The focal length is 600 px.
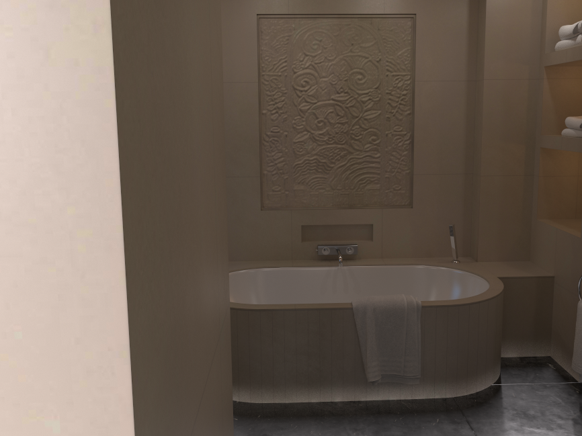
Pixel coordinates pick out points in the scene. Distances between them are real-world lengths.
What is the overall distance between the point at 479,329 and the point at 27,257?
315 centimetres

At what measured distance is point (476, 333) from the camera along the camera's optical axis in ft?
10.8

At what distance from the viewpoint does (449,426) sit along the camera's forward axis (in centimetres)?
300

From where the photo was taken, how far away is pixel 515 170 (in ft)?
13.1

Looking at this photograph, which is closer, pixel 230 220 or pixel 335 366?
pixel 335 366

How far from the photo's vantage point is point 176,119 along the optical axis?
0.68 metres

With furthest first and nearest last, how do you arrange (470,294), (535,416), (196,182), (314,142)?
(314,142) > (470,294) > (535,416) > (196,182)

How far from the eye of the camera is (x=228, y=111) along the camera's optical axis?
4.05m

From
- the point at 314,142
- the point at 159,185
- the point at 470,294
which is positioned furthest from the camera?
the point at 314,142

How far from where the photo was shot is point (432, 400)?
327 centimetres

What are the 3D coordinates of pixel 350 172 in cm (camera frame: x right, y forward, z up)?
(42, 416, 32)

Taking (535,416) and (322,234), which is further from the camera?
(322,234)

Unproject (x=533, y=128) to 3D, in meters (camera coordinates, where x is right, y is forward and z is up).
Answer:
(1.63, 3.94, 0.60)

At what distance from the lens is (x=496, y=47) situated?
385 cm

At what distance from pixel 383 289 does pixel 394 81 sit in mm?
1430

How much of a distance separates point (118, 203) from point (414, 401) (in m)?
3.10

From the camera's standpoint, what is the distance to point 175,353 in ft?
2.16

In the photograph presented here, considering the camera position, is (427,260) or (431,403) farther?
(427,260)

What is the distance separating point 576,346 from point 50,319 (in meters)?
3.34

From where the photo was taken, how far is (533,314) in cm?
377

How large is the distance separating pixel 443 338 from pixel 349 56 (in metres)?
1.97

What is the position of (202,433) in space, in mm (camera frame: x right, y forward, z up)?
(-126, 861, -307)
